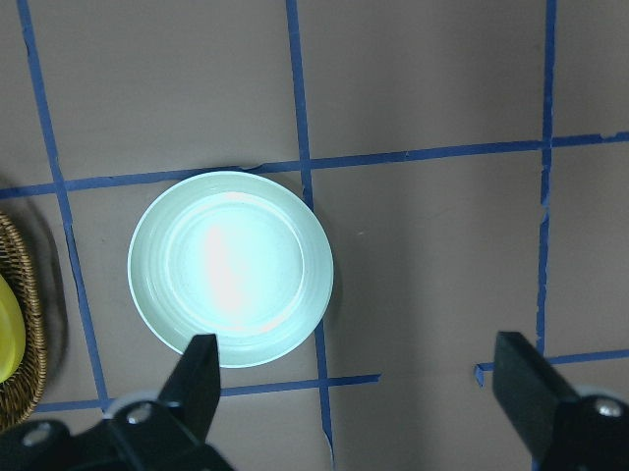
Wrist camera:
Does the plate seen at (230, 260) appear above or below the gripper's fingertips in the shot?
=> above
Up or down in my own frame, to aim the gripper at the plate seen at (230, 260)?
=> down
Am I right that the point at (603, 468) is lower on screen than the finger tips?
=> yes
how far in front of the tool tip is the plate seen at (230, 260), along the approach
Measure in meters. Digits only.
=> 0.30
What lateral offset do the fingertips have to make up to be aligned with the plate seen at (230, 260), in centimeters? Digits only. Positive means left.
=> 11
